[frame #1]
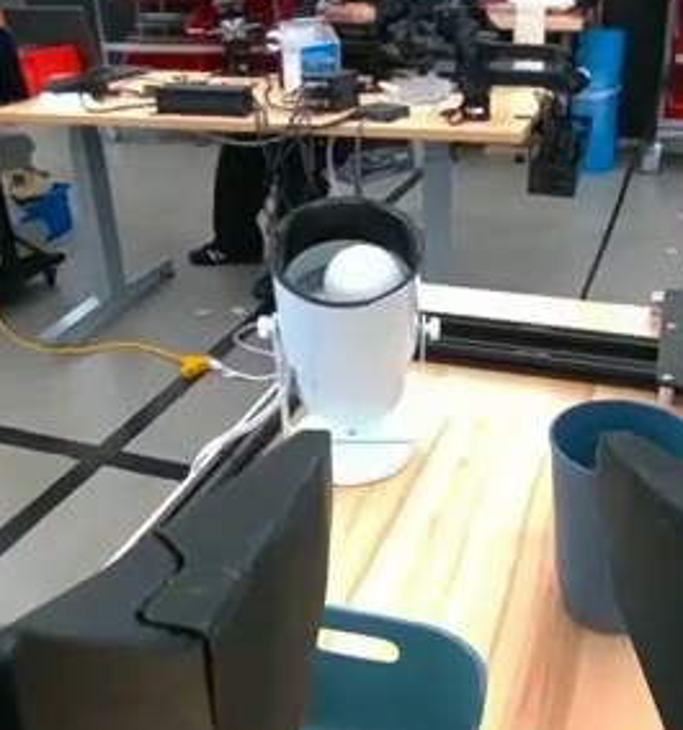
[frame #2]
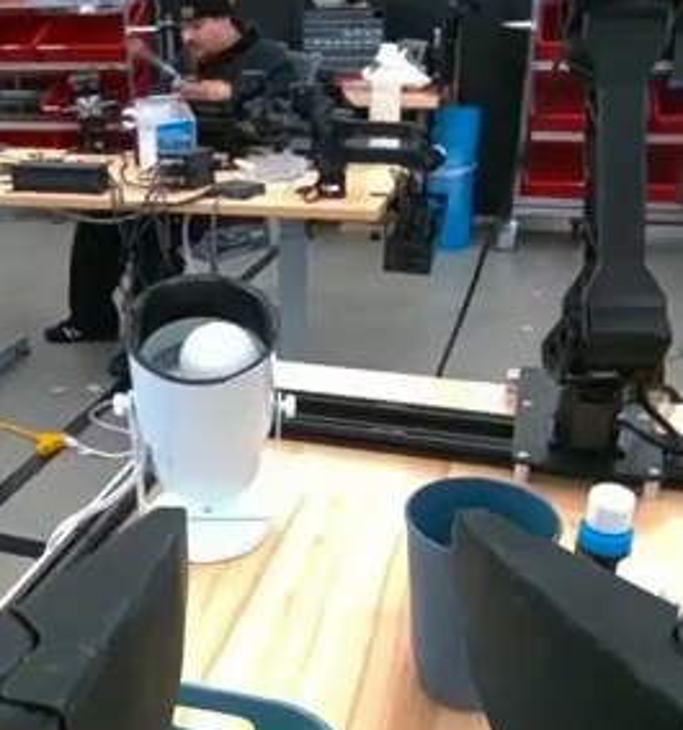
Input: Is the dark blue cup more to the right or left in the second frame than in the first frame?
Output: left
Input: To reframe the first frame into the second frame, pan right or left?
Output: right
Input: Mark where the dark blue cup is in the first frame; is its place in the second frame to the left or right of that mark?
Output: left
